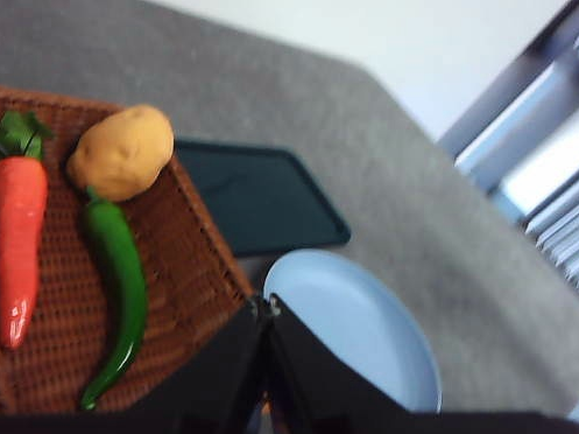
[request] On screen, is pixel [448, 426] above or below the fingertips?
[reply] below
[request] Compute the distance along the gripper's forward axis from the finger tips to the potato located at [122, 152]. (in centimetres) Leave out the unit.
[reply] 29.8
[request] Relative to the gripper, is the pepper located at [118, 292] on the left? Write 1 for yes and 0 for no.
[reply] 1
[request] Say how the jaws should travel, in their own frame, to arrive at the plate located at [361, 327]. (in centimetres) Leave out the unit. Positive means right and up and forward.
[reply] +9.8, -23.7, +36.1
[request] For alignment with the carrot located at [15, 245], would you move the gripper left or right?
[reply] left
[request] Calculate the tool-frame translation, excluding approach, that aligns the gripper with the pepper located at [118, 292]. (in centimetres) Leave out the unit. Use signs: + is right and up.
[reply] -10.3, -11.5
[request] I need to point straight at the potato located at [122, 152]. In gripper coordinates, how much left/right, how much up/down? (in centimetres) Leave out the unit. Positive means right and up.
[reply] -11.3, -3.6
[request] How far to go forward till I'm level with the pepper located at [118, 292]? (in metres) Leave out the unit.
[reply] 0.219
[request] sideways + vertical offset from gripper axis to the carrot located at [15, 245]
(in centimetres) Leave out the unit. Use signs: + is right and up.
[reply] -16.1, -7.3
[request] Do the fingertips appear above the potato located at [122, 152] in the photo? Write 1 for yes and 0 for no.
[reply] 0
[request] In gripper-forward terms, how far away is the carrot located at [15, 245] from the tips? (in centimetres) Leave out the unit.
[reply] 20.6
